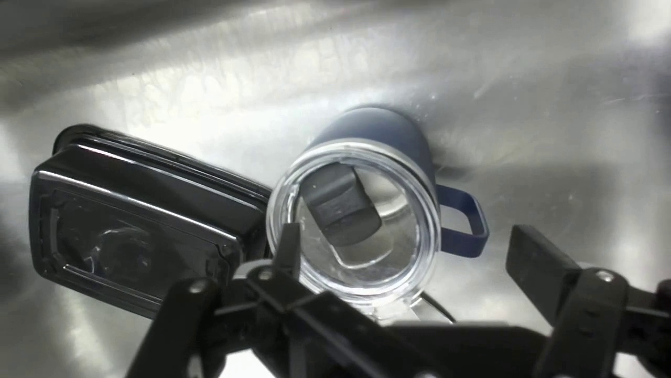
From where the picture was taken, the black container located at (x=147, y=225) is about 28.7 cm away.
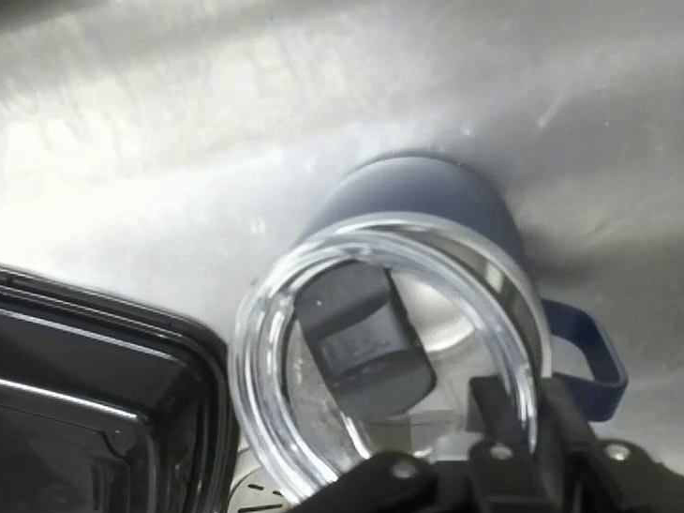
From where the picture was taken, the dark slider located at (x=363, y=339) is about 19.3 cm away.
